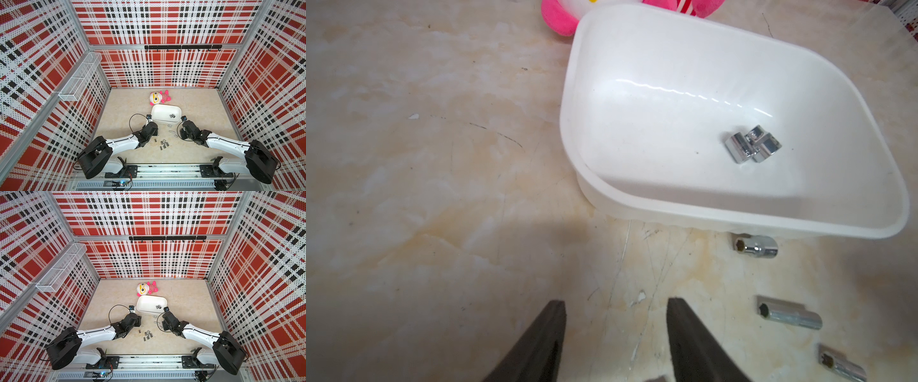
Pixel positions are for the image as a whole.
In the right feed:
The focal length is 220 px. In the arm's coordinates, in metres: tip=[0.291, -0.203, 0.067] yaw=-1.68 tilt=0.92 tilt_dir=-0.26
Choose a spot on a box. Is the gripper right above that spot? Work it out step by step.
Box: pixel (637, 99)
Going straight down, the gripper lands at: (598, 305)
Gap right in the picture ≈ 0.034 m
Gap up in the picture ≈ 0.177 m
Picture right, in the arm's axes = (cos(yaw), sin(yaw)) = (cos(-1.68), sin(-1.68)) = (-0.109, -0.994)
Picture up, in the arm's axes = (-sin(yaw), cos(yaw)) = (0.994, -0.109)
Move = gap right × picture right + gap up × picture up = 0.034 × (-0.109, -0.994) + 0.177 × (0.994, -0.109) = (0.172, -0.053) m
New position = tip + move = (0.291, -0.203) + (0.172, -0.053) = (0.463, -0.256) m
Length of the move = √(0.172² + (-0.053)²) = 0.180 m
Lined up (within 0.02 m)? 0.180 ≥ 0.02, so no
